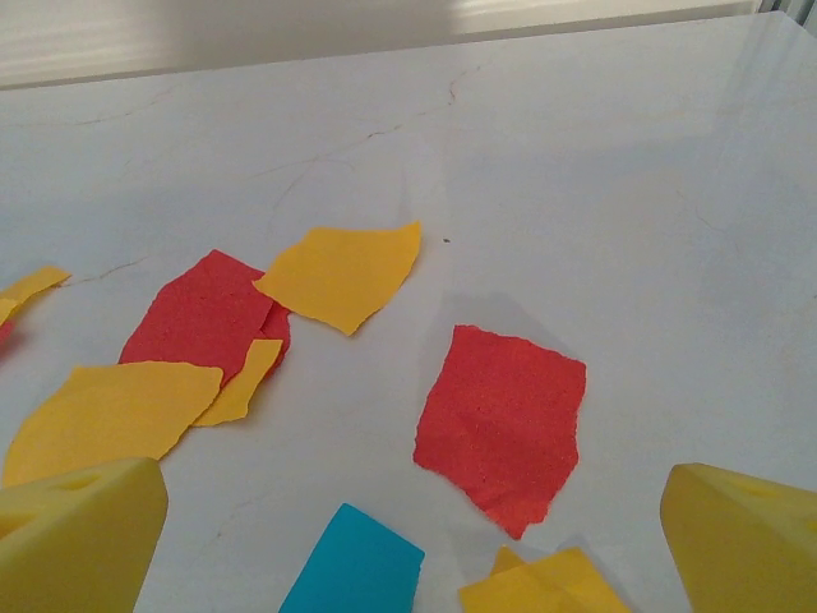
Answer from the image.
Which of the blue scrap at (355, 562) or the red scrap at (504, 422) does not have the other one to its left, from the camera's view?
the blue scrap
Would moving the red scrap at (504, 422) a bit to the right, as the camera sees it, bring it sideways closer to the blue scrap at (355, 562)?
no
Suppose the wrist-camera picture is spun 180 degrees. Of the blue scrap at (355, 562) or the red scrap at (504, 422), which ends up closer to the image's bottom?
the red scrap
